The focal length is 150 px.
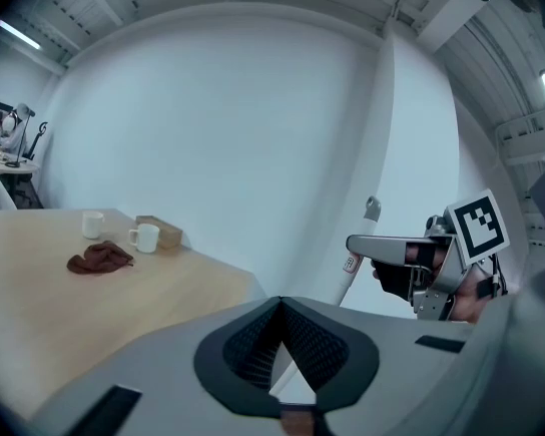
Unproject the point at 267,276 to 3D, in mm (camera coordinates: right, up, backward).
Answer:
(-26, -300, -750)

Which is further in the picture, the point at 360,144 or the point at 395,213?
the point at 360,144

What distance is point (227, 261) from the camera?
29.49 inches

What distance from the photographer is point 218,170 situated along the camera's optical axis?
0.731 meters

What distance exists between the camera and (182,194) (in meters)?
0.741

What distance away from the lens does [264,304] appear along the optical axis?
9.3 cm

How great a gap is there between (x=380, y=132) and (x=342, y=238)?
0.525 metres

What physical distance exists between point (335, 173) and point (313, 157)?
0.462 feet

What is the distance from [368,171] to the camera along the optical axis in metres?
0.577

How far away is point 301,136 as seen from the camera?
2.351 feet

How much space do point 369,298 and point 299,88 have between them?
111.4 centimetres

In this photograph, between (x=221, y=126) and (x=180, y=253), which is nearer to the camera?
(x=180, y=253)

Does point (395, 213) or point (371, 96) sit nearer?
point (395, 213)

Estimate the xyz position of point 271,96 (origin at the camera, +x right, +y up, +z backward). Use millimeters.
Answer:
(-14, 672, -710)

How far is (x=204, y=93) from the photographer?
0.716 meters

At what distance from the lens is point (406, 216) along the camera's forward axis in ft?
1.557

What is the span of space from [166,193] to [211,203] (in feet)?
0.921

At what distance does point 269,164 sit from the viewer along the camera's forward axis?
725 mm

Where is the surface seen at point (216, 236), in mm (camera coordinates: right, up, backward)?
(-282, -90, -745)

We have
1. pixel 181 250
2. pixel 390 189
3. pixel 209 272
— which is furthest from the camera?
pixel 181 250

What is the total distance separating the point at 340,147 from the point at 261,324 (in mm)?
856

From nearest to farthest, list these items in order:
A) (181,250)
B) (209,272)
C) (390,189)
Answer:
(390,189)
(209,272)
(181,250)

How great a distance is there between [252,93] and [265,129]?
0.255 metres
